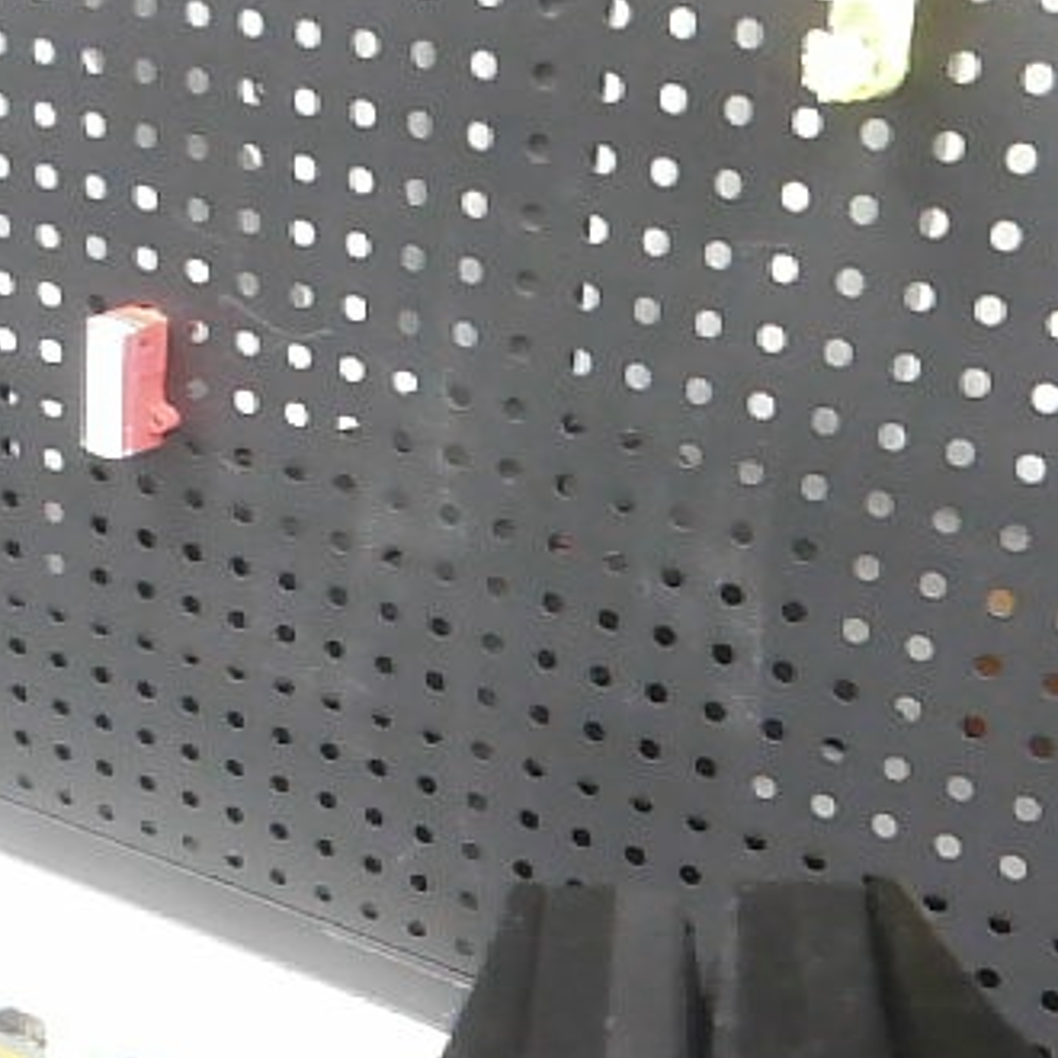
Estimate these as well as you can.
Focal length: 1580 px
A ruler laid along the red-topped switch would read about 0.038 m.
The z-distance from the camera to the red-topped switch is 0.418 m.
